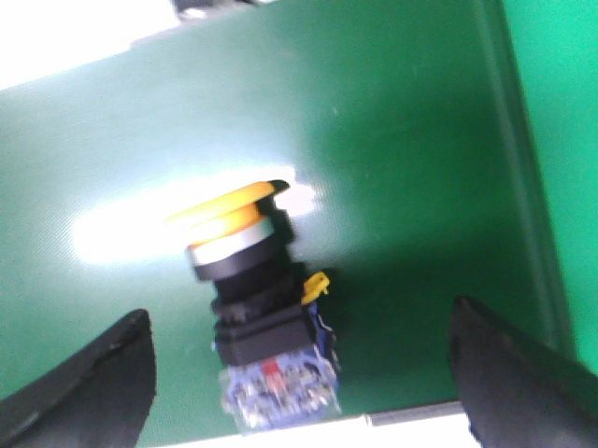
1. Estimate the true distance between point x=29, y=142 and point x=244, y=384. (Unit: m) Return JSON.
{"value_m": 0.123}
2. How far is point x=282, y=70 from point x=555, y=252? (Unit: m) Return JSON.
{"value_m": 0.117}
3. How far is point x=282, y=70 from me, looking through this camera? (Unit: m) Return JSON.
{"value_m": 0.167}
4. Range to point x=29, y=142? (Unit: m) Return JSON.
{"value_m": 0.180}
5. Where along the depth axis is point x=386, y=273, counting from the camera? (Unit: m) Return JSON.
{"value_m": 0.169}
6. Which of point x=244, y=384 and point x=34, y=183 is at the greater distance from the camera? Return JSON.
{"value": "point x=34, y=183"}
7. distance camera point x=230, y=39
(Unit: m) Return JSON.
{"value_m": 0.168}
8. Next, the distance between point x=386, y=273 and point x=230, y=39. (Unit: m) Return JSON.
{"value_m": 0.103}
